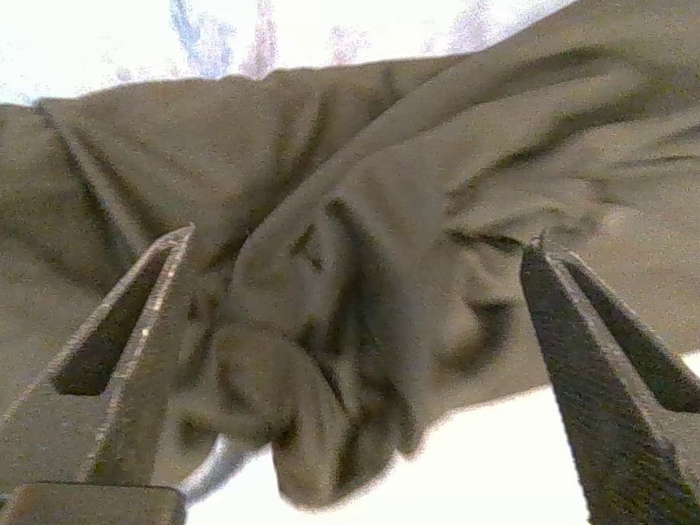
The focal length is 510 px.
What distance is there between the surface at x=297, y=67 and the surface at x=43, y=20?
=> My estimate is 8.6 centimetres.
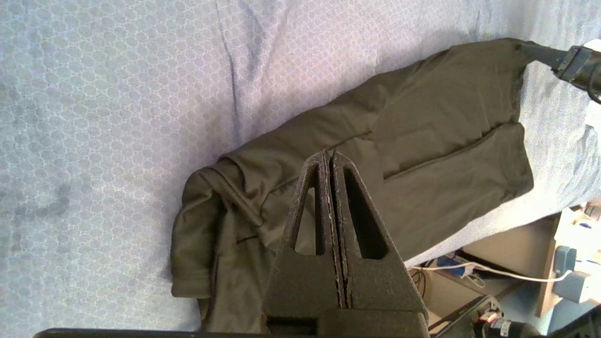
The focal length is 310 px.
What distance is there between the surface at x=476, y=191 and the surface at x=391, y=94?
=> My estimate is 26.8 centimetres.
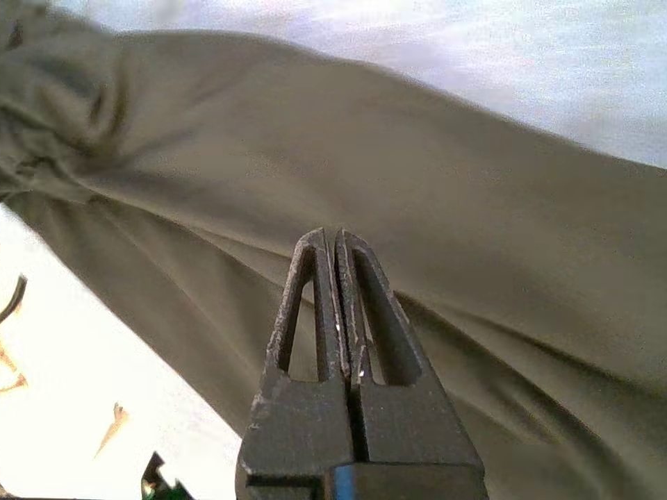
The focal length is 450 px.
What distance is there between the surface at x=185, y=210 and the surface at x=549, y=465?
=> My estimate is 16.7 centimetres.
